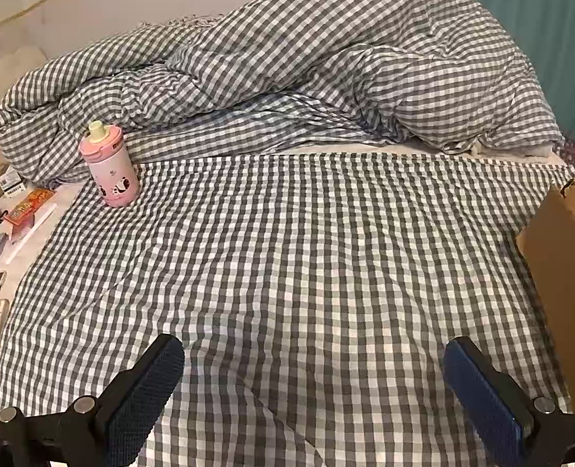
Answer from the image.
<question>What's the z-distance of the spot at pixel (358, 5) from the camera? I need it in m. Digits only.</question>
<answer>0.426</answer>
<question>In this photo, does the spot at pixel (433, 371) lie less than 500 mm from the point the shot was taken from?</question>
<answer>Yes</answer>
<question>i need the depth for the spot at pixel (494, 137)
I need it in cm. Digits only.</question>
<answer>53.0</answer>
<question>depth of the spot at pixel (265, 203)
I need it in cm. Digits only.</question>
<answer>49.3</answer>
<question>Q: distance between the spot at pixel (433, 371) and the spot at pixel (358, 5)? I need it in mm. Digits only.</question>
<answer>553</answer>
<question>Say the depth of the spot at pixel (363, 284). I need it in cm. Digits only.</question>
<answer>37.4</answer>
